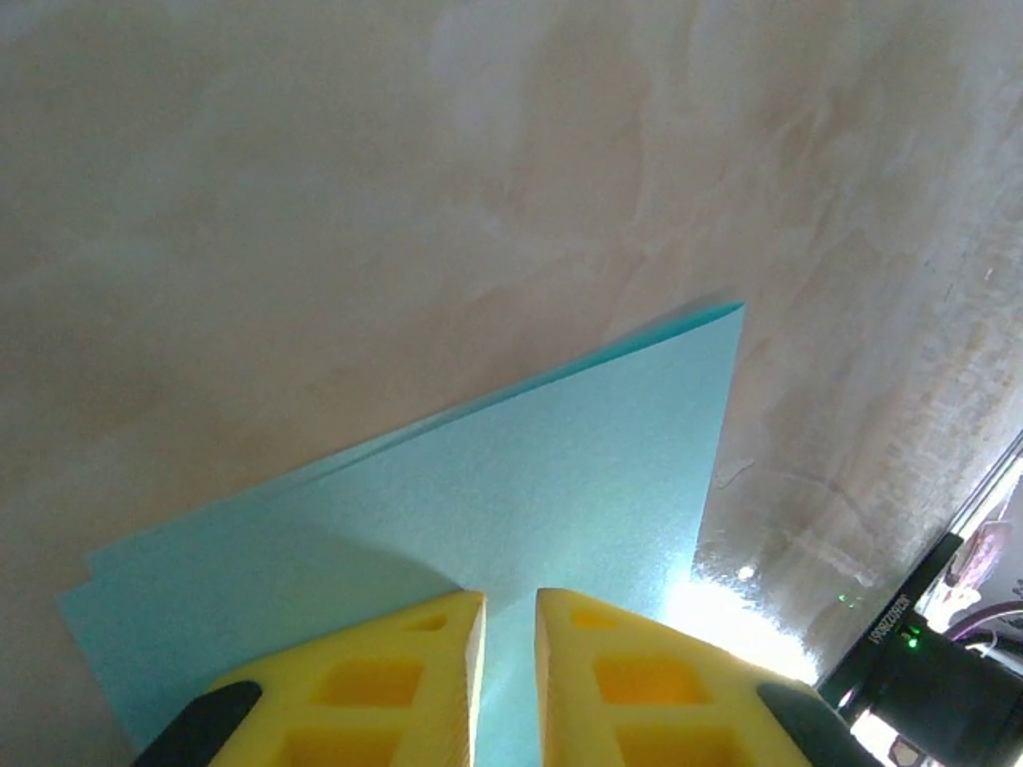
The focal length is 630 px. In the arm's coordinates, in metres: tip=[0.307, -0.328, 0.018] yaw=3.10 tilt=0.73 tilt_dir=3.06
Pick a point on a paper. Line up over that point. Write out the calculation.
Paper: pixel (566, 480)
Where the gripper would land: (492, 606)
Gap right in the image ~ 0.014 m
Gap up in the image ~ 0.018 m
Image right, in the arm's axes = (cos(yaw), sin(yaw)) = (cos(3.10), sin(3.10)) = (-0.999, 0.042)
Image up, in the arm's axes = (-sin(yaw), cos(yaw)) = (-0.042, -0.999)
Move = gap right * image right + gap up * image up = 0.014 * (-0.999, 0.042) + 0.018 * (-0.042, -0.999) = (-0.015, -0.017) m
New position = tip + move = (0.307, -0.328) + (-0.015, -0.017) = (0.292, -0.345) m
Length of the move = sqrt((-0.015)**2 + (-0.017)**2) = 0.023 m
Lined up to begin with (within 0.02 m)? 0.023 >= 0.02, so no
